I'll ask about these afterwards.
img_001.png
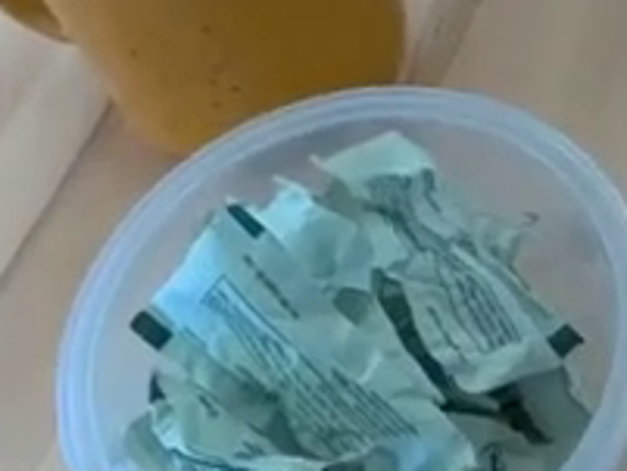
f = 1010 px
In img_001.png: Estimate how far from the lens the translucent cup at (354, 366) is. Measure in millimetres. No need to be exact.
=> 167 millimeters
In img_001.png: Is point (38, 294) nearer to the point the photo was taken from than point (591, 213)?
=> Nope
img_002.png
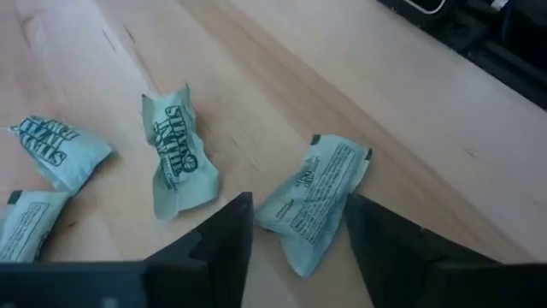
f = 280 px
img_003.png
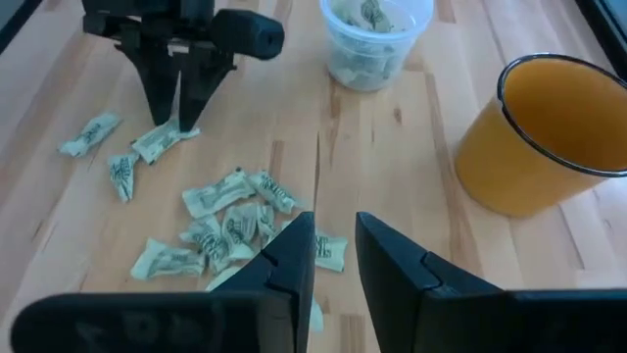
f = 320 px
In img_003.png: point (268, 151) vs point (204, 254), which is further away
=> Point (268, 151)
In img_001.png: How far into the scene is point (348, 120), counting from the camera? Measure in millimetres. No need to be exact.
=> 202 millimeters
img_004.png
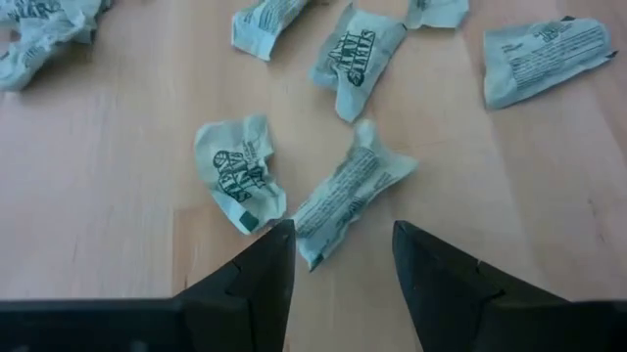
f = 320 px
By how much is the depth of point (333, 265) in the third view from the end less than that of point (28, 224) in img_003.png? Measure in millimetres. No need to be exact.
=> 162 millimeters
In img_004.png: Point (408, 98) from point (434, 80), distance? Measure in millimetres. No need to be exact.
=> 15 millimeters
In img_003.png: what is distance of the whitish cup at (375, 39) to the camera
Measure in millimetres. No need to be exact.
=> 275 millimeters
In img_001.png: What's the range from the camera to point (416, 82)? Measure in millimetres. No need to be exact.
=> 324 millimeters
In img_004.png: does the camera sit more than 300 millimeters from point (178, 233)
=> Nope
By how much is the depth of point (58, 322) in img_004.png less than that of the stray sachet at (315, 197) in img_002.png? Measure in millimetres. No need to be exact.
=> 73 millimeters
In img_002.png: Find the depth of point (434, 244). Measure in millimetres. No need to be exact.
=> 66 millimeters
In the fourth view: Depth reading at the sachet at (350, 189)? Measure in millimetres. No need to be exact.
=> 116 millimeters
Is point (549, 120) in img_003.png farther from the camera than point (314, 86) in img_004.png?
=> Yep
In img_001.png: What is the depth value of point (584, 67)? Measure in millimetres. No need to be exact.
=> 307 millimeters
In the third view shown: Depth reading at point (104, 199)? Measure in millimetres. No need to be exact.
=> 278 millimeters
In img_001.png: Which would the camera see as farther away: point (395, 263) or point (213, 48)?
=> Point (213, 48)
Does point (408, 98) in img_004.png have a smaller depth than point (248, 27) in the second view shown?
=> Yep
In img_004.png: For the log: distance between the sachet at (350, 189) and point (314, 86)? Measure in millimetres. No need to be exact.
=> 52 millimeters
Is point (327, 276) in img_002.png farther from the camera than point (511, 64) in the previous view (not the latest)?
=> Nope
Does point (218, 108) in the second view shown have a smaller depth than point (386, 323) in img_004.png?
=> Nope
